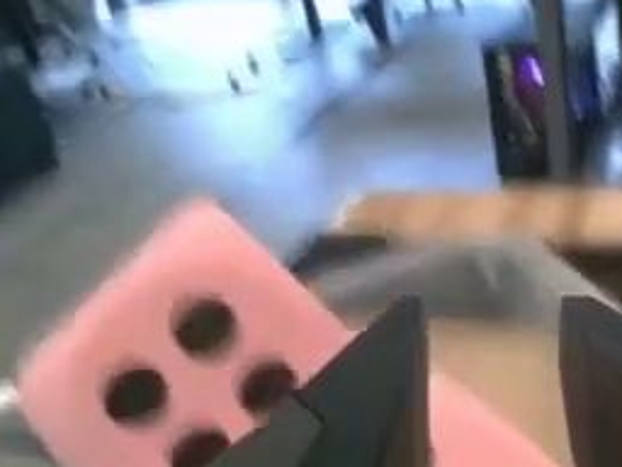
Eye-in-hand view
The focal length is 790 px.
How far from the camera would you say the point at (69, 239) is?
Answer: 3.00 meters.
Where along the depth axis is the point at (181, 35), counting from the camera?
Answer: 5.21 meters.
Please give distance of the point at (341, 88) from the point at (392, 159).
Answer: 1.00 meters.
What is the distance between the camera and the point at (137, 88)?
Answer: 4.54 meters.
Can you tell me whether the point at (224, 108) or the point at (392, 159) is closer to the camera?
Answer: The point at (392, 159).
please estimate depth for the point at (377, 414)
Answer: 0.07 meters.
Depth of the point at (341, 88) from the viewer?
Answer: 3.82 meters.
